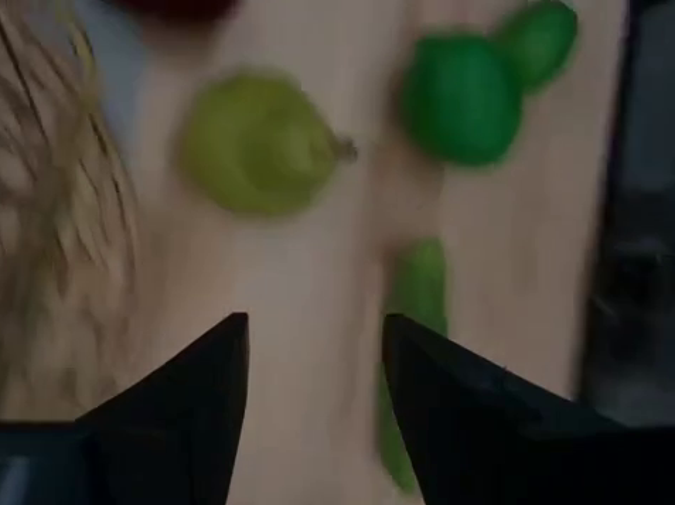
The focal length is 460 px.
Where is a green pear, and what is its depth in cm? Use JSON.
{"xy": [256, 142], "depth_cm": 20.6}
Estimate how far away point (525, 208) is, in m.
0.350
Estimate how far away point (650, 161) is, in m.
0.383
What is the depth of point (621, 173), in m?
0.379
